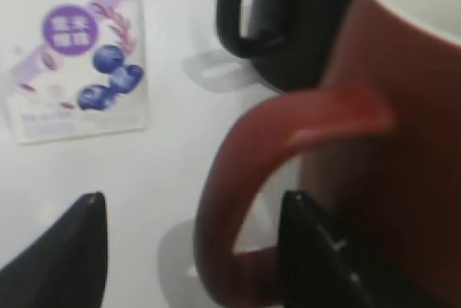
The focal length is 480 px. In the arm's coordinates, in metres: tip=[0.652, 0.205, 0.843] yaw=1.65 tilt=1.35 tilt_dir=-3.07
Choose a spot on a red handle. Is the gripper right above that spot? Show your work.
Red handle: pixel (290, 124)
Where the gripper would land: (187, 302)
Gap right in the image ≈ 0.018 m
Gap up in the image ≈ -0.004 m
Image right, in the arm's axes = (cos(yaw), sin(yaw)) = (cos(1.65), sin(1.65)) = (-0.079, 0.997)
Image up, in the arm's axes = (-sin(yaw), cos(yaw)) = (-0.997, -0.079)
Move = gap right · image right + gap up · image up = 0.018 · (-0.079, 0.997) + (-0.004) · (-0.997, -0.079) = (0.003, 0.018) m
Goal = tip + move = (0.652, 0.205) + (0.003, 0.018) = (0.655, 0.223) m
Length of the move = √(0.003² + 0.018²) = 0.018 m
Lined up (within 0.02 m)? 0.018 < 0.02, so yes
